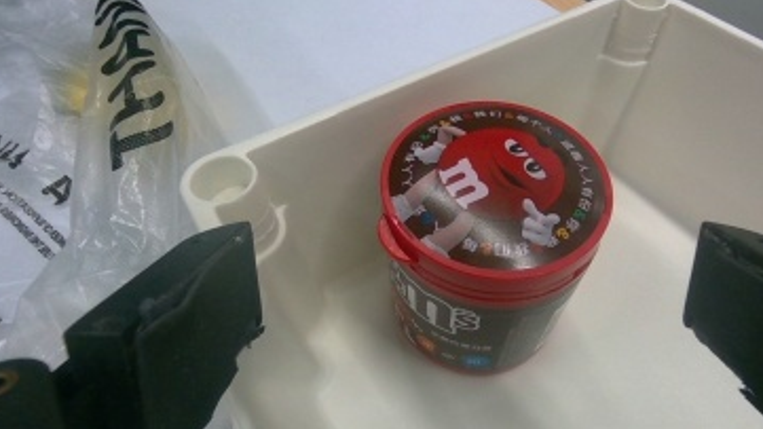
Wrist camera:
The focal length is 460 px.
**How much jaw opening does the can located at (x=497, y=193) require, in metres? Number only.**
0.059

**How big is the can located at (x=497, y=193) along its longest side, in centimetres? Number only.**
8.9

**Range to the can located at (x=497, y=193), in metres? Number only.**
0.121

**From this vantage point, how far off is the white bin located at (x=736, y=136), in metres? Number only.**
0.180

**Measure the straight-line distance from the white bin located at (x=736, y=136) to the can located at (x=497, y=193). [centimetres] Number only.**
12.1

